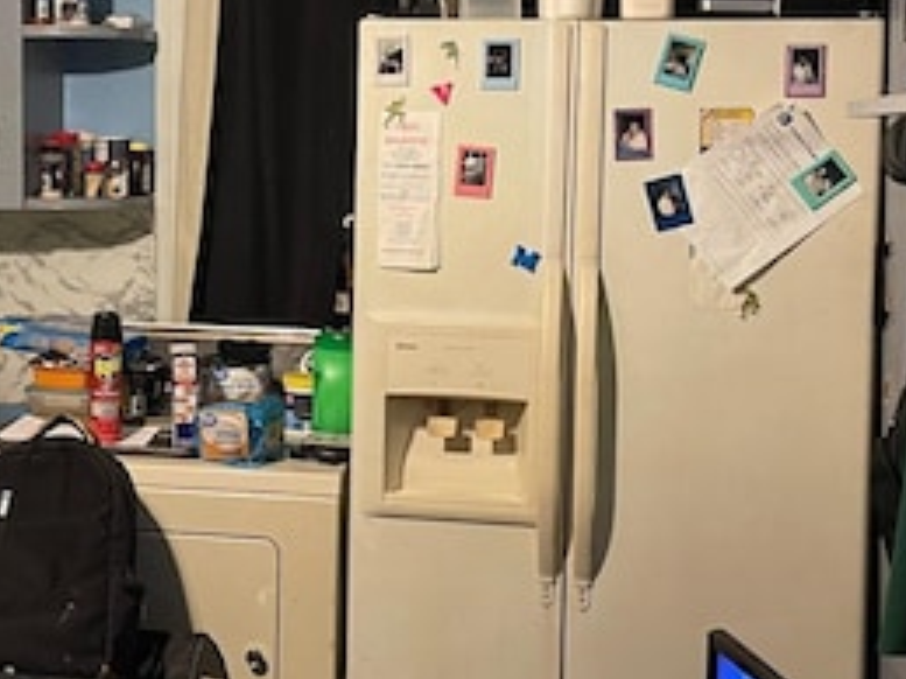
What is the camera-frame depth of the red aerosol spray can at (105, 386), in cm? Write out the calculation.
Edge pixels: (108, 309), (108, 447)
True size across the line of sight ≈ 28.1 cm
Apparent size = 447 − 309 = 138 px
Focal length ≈ 1610 px
Depth = focal length × true size ÷ apparent size = 1610 × 28.1 ÷ 138 = 327.8 cm
